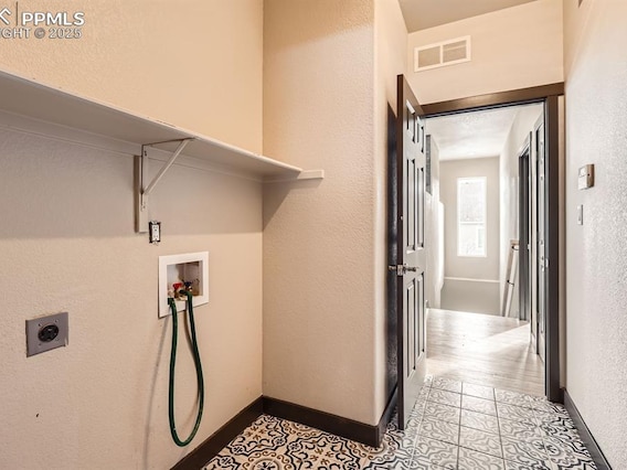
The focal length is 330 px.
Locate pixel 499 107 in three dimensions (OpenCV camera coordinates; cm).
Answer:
(138, -95, 256)

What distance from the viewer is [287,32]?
2.10 m

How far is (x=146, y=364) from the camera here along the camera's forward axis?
138 cm

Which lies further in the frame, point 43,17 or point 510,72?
point 510,72

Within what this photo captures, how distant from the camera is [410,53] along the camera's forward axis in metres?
2.81

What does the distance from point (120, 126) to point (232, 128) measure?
2.72ft

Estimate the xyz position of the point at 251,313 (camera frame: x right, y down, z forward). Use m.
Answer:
(-0.39, 0.49, 2.06)

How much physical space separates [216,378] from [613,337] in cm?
189

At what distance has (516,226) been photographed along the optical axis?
201 inches

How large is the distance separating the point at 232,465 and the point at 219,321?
71 centimetres

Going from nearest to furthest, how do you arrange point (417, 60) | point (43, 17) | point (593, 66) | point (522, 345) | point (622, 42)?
point (43, 17) → point (622, 42) → point (593, 66) → point (417, 60) → point (522, 345)

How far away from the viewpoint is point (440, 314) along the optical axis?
4.85 metres

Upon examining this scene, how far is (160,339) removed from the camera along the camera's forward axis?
145cm

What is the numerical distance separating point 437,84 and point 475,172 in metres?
5.44

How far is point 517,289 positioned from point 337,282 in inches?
156

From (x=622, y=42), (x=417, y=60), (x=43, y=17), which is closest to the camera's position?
(x=43, y=17)

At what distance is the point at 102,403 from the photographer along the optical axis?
1.22 m

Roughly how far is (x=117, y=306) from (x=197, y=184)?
66cm

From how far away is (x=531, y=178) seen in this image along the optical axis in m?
3.59

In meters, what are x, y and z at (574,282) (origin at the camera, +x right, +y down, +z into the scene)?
(1.62, 0.30, 2.15)

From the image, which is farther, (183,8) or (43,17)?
(183,8)

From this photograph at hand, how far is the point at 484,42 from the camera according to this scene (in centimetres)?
257

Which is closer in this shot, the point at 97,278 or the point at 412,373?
the point at 97,278
